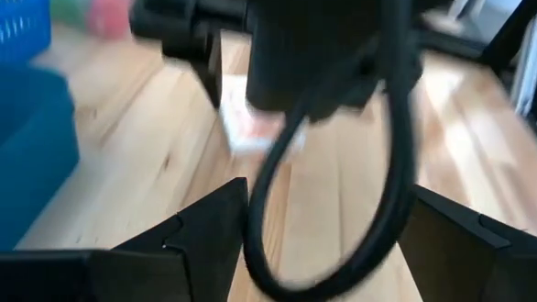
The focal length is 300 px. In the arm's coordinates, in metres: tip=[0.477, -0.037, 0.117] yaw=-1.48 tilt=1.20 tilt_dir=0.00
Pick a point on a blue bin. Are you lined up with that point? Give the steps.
Blue bin: at (39, 154)
Where the gripper would land if lowered straight down: (322, 191)
Error right in the image ≈ -0.151 m
Error up in the image ≈ 0.054 m
Image right, in the arm's axes = (cos(yaw), sin(yaw)) = (cos(-1.48), sin(-1.48)) = (0.091, -0.996)
Image up, in the arm's axes = (-sin(yaw), cos(yaw)) = (0.996, 0.091)
Move = error right * image right + error up * image up = -0.151 * (0.091, -0.996) + 0.054 * (0.996, 0.091) = (0.040, 0.155) m
New position = tip + move = (0.477, -0.037) + (0.040, 0.155) = (0.517, 0.118) m
Distance to move = sqrt(0.040^2 + 0.155^2) = 0.160 m
Lined up (within 0.02 m)? 0.160 >= 0.02, so no
